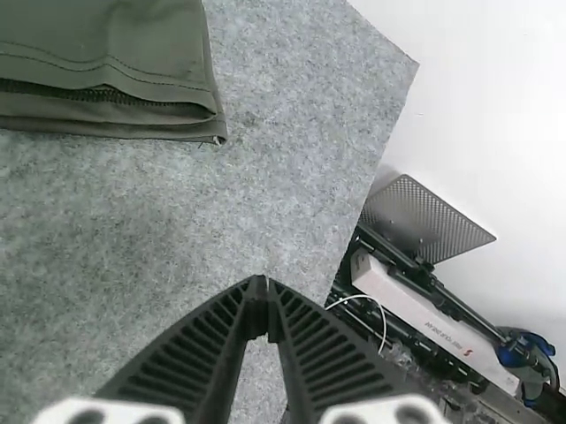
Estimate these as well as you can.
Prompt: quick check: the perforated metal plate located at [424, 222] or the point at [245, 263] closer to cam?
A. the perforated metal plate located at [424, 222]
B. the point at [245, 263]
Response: B.

